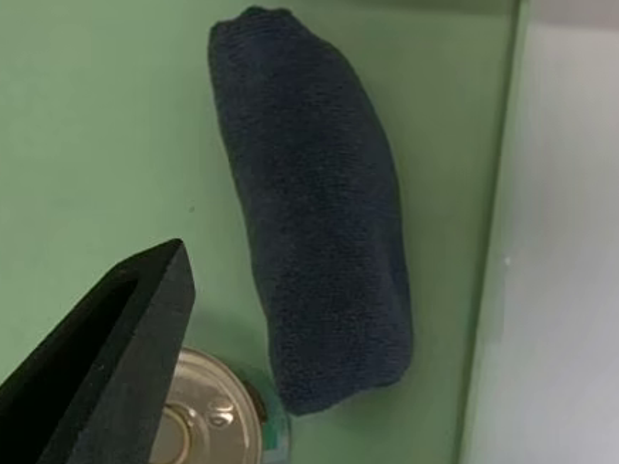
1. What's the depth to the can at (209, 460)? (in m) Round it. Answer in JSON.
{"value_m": 0.30}
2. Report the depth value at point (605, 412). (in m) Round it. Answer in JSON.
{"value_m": 0.30}
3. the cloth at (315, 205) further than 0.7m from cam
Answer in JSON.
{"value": false}
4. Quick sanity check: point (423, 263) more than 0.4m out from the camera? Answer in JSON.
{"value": false}
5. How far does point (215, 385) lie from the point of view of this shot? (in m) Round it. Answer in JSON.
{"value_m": 0.30}
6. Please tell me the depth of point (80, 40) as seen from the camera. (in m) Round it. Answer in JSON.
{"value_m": 0.38}
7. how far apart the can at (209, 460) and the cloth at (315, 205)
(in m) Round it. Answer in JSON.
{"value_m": 0.09}
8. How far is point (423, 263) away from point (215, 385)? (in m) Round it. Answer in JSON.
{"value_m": 0.08}
